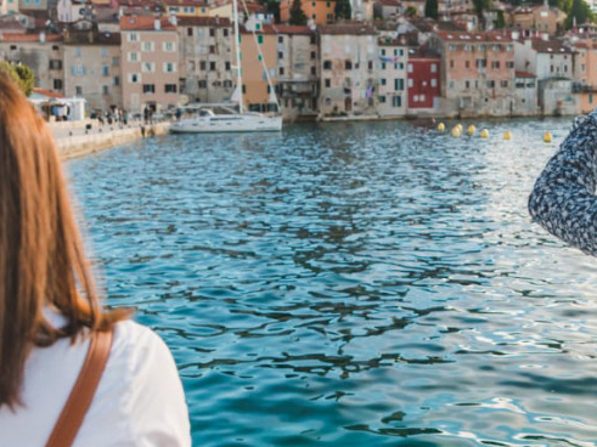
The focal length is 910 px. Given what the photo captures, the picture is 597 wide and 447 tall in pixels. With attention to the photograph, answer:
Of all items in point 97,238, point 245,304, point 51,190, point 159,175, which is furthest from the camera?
point 159,175

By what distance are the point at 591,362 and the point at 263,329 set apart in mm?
3578

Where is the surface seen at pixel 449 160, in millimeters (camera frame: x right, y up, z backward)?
(6539, 2700, -38976)

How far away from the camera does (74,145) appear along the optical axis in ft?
145

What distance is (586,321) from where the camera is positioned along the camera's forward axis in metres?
10.2

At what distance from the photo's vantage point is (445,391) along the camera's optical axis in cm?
782

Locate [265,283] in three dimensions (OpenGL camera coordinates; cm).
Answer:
(-42, -81, -1287)

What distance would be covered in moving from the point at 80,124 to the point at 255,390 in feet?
178

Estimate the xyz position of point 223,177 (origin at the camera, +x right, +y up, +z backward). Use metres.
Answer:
(-2.46, 1.57, -31.33)

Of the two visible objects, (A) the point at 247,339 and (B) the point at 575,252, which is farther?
(B) the point at 575,252

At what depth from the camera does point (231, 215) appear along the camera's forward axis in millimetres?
20851

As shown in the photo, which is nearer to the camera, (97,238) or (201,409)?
(201,409)

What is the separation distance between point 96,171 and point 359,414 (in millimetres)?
28454

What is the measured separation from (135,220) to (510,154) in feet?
90.0

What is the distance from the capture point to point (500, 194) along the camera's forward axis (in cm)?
2459

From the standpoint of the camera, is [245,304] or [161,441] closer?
[161,441]

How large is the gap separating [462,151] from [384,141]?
10.7 meters

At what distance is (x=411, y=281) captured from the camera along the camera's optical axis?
41.7 ft

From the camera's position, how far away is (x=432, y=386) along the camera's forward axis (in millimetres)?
7976

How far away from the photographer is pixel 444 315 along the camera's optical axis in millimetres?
10596

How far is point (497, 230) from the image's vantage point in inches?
695

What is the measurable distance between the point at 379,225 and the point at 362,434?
1191 cm

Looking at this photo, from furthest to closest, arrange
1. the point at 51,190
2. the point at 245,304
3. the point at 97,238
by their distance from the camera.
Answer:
the point at 97,238 → the point at 245,304 → the point at 51,190
